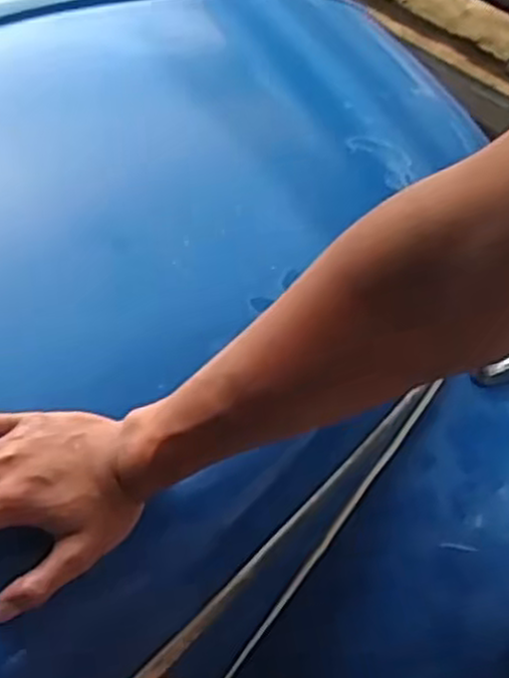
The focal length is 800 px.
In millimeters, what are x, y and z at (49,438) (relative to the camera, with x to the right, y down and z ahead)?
(-128, 63, 488)

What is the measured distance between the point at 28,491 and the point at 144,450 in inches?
2.90

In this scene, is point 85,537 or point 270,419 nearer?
point 270,419

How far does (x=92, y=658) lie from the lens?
0.524 meters

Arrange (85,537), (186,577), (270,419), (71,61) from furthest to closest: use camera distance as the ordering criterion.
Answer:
(71,61) > (186,577) > (85,537) > (270,419)

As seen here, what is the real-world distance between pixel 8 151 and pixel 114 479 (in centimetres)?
45.5

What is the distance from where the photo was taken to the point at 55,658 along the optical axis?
1.684ft

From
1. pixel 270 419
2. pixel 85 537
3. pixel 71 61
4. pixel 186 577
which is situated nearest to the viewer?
pixel 270 419

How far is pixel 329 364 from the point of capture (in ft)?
1.195

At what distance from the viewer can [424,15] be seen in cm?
223.8

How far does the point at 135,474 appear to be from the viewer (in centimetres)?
47.0

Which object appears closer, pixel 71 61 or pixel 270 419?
pixel 270 419

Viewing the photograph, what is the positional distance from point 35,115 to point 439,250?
60.0 cm

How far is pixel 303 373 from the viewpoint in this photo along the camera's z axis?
1.228 ft

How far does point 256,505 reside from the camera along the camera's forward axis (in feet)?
1.947

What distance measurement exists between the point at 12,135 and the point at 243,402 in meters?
0.516

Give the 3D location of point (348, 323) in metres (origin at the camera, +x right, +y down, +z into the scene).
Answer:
(0.040, -0.006, 0.345)

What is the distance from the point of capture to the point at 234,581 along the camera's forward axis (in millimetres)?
582

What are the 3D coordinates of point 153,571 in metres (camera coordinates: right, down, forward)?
(-0.073, 0.167, 0.560)

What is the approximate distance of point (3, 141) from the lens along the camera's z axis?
0.794 meters

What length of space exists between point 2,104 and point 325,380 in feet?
1.785

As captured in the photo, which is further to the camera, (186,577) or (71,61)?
(71,61)

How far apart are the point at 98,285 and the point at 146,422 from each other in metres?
0.457
